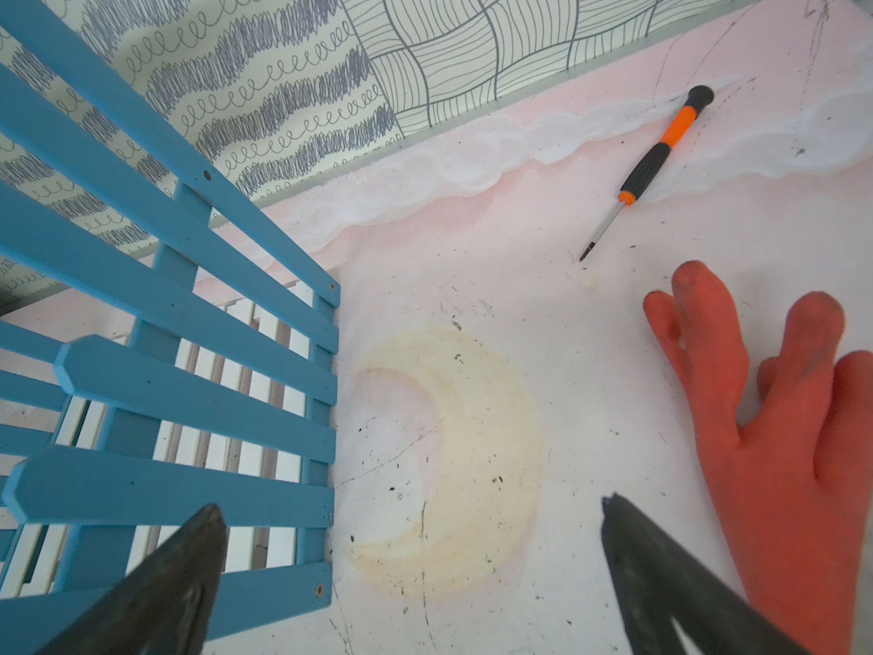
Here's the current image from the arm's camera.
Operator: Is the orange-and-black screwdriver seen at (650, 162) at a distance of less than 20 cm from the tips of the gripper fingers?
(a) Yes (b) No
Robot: b
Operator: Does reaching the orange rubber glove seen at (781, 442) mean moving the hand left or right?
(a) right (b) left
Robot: a
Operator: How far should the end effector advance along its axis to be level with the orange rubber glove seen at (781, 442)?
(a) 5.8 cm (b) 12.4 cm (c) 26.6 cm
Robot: a
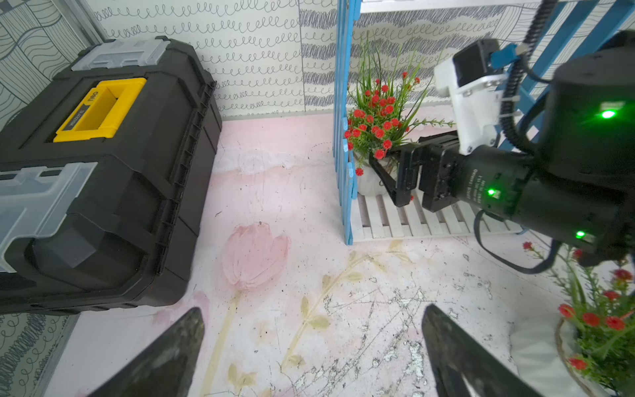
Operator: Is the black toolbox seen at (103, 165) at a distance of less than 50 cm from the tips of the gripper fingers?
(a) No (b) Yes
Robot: b
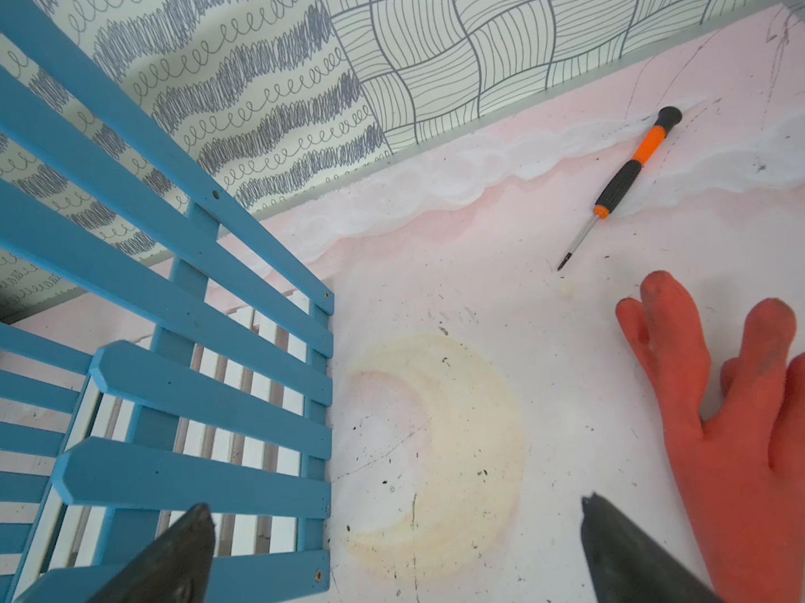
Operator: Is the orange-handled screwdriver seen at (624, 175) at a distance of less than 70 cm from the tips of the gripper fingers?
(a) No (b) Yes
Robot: b
